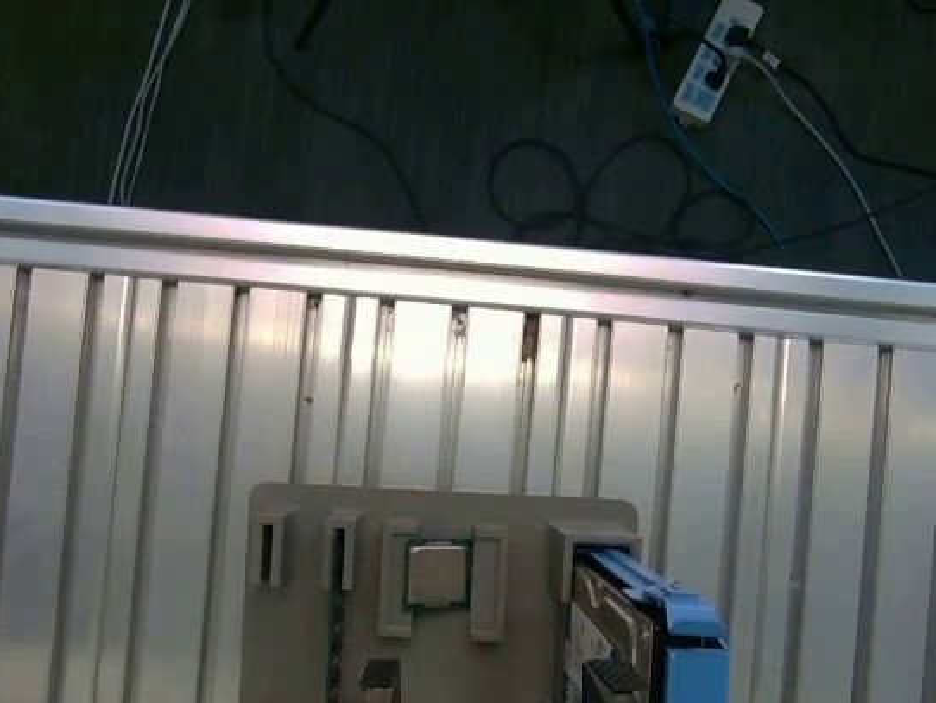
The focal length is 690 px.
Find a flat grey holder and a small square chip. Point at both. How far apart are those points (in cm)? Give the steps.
Flat grey holder: at (296, 690), depth: about 36.0 cm
Small square chip: at (436, 576), depth: about 35.4 cm
Offset in the image plane: about 9.7 cm
Depth offset = 36.0 - 35.4 = 0.6 cm
Total distance = sqrt(offset in the image plane^2 + depth offset^2) = sqrt(9.7^2 + 0.6^2) = 9.7 cm
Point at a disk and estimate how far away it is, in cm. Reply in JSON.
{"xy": [629, 629], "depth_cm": 24.2}
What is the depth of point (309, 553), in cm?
36.2
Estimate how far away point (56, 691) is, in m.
0.37
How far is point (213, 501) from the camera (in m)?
0.37
